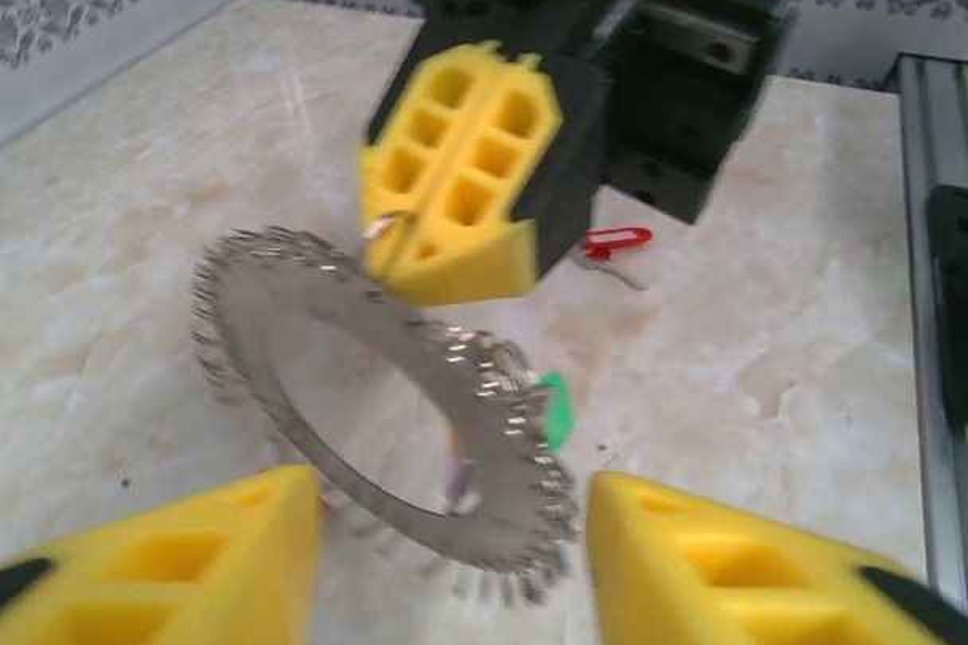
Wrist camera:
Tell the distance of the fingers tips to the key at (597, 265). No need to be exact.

0.33 metres

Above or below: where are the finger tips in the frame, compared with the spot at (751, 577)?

above

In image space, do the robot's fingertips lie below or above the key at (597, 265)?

below

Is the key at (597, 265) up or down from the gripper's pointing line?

down

